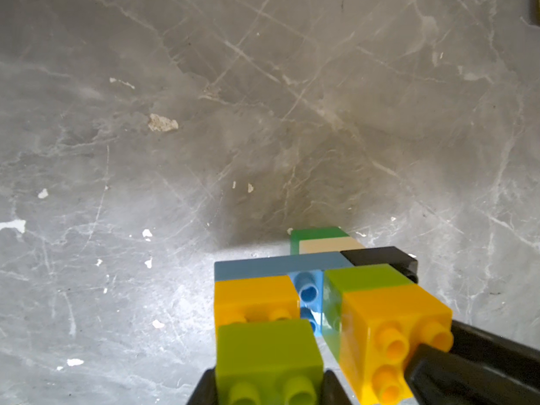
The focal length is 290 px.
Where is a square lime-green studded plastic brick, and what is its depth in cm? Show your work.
Location: (268, 360)
Opposite edges: (218, 392), (319, 385)
Size in the image = sqrt((319 - 218)**2 + (392 - 385)**2) = 101 px
Real size ~ 2.9 cm
Depth = focal length * real size / size in the image = 290 * 2.9 / 101 = 8.3 cm
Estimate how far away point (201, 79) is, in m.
0.154
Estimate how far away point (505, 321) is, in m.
0.236
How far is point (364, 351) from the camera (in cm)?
9.5
